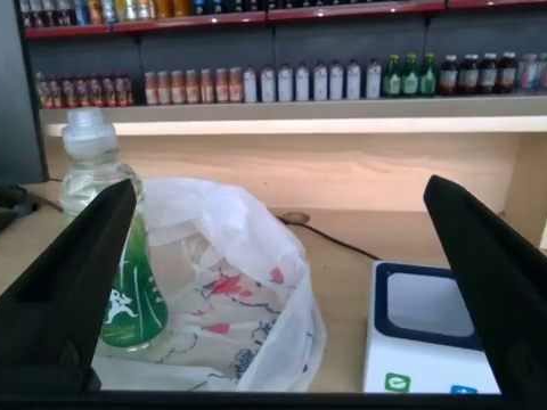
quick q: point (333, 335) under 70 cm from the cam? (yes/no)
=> yes
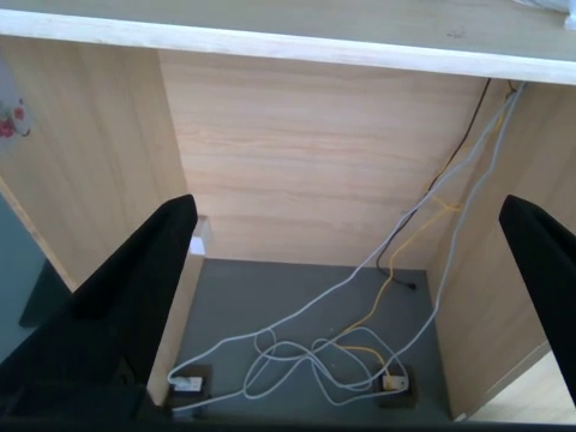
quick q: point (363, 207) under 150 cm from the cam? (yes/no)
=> yes
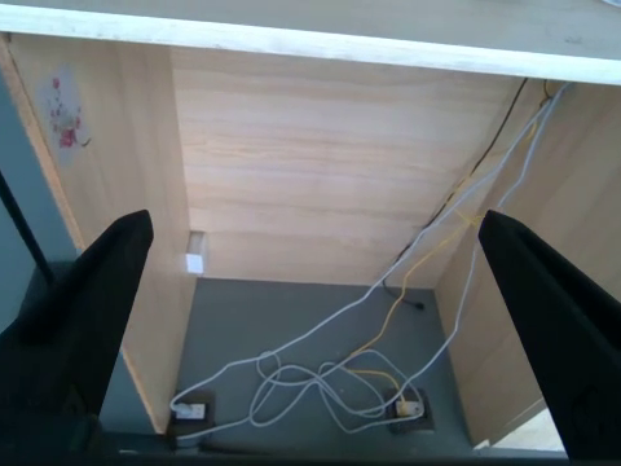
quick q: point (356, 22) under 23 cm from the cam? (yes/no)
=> no
